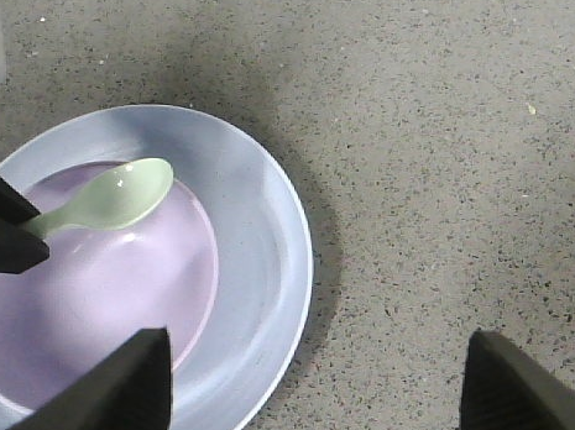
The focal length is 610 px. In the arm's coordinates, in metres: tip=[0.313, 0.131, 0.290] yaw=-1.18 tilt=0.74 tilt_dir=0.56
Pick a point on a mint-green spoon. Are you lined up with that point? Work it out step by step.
Mint-green spoon: at (121, 194)
Going straight down, the gripper lands at: (375, 426)
Offset right in the image: about -0.120 m
Offset up in the image: about 0.105 m
Image right, in the arm's axes = (cos(yaw), sin(yaw)) = (cos(-1.18), sin(-1.18)) = (0.381, -0.925)
Image up, in the arm's axes = (-sin(yaw), cos(yaw)) = (0.925, 0.381)
Move = offset right * image right + offset up * image up = -0.120 * (0.381, -0.925) + 0.105 * (0.925, 0.381) = (0.051, 0.151) m
Goal = tip + move = (0.313, 0.131) + (0.051, 0.151) = (0.364, 0.282) m
Length of the move = sqrt(0.051^2 + 0.151^2) = 0.159 m
Lined up (within 0.02 m)? 0.159 >= 0.02, so no
